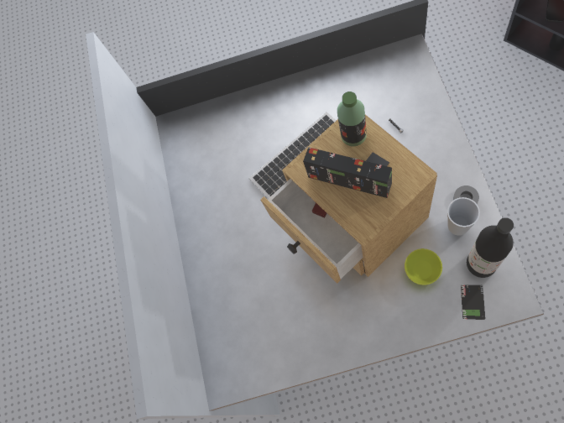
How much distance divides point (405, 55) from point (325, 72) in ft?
0.806

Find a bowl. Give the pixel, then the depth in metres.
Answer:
[423, 266], 1.365 metres

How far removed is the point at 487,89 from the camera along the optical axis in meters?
2.540

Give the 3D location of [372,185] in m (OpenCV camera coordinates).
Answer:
(0.190, -0.056, 1.125)

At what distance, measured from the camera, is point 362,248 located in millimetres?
1159

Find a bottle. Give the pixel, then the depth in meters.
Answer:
(491, 248), 1.147 meters

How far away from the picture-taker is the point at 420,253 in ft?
4.470

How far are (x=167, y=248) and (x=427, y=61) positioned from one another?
0.920m

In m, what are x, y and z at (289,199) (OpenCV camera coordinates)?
(0.018, -0.030, 1.317)

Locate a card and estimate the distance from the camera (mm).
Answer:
[472,302], 1315 mm

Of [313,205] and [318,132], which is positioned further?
[318,132]

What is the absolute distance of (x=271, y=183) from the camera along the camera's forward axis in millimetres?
1512

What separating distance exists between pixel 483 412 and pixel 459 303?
986 mm

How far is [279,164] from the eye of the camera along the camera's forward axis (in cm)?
152.8

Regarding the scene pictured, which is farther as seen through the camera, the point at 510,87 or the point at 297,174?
the point at 510,87

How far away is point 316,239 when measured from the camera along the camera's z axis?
129.7 cm

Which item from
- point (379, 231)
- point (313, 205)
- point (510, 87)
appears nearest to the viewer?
point (379, 231)

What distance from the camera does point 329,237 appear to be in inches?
50.88

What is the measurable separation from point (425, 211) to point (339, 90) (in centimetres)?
48.3

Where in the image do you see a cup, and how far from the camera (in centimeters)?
[462, 215], 138.2 centimeters

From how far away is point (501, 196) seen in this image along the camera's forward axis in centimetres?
234.5
